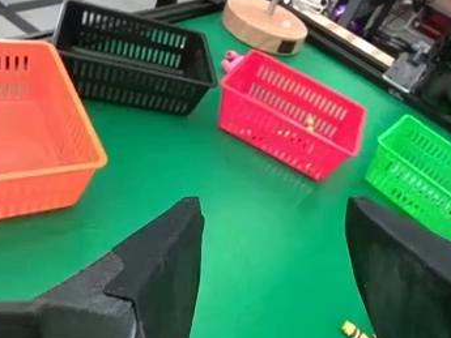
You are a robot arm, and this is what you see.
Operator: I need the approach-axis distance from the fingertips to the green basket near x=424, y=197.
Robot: Around 30.4cm to go.
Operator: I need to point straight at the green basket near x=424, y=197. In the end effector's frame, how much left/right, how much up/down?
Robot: You'd move 18.8cm to the right and 14.8cm down.
